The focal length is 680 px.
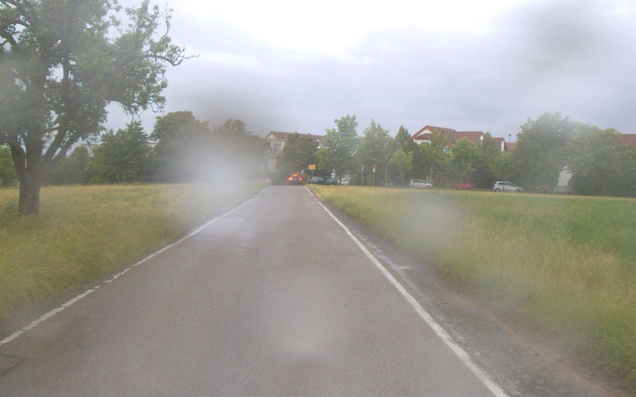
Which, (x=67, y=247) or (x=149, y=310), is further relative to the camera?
(x=67, y=247)

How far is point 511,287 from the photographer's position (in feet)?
28.1

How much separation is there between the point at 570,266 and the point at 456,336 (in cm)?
278

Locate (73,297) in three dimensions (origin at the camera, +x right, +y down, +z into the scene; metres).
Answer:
(-3.07, 1.19, 8.50)

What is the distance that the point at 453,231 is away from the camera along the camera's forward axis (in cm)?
1446

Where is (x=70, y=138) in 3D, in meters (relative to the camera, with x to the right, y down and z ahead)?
(-7.43, -1.71, 20.17)

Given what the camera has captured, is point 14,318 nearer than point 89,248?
Yes

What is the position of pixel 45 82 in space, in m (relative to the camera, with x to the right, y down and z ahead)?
(-7.67, -3.10, 18.85)

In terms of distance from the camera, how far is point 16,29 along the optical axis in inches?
786

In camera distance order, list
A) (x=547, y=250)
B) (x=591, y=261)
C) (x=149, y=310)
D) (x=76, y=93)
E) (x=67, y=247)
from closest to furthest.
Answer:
(x=149, y=310) < (x=591, y=261) < (x=67, y=247) < (x=547, y=250) < (x=76, y=93)

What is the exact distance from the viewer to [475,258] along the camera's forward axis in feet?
35.7

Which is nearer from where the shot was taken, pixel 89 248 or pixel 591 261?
pixel 591 261

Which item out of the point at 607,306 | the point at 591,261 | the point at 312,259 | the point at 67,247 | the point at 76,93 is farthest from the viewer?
the point at 76,93

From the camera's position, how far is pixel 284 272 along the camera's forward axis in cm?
1077

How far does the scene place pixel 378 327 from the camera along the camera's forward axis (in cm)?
711

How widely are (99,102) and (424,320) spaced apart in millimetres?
14712

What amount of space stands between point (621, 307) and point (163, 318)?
456 centimetres

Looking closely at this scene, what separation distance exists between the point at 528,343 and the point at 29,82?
1671 cm

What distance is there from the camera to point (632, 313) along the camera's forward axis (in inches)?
237

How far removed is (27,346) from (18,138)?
46.1 feet

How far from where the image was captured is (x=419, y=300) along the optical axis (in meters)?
8.79

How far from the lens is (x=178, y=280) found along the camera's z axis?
389 inches

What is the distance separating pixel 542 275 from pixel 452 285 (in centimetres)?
168
